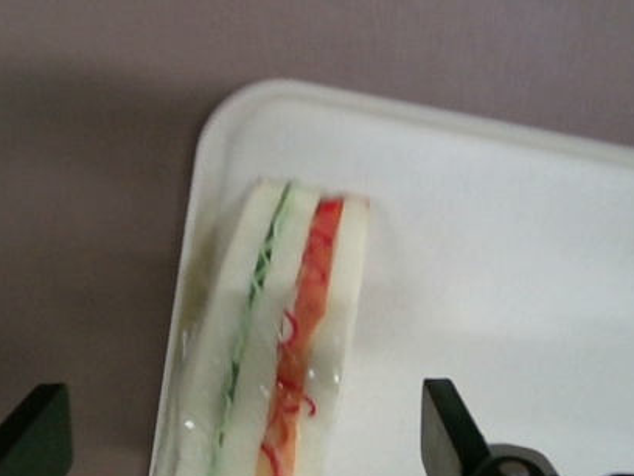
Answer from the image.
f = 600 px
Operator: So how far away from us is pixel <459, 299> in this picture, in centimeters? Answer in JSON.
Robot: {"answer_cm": 26.4}
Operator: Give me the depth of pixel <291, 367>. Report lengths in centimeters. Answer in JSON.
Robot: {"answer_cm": 22.5}
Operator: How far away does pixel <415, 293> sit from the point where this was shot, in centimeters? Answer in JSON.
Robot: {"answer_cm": 26.3}
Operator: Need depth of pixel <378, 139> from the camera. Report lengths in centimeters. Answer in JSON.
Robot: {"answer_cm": 24.5}
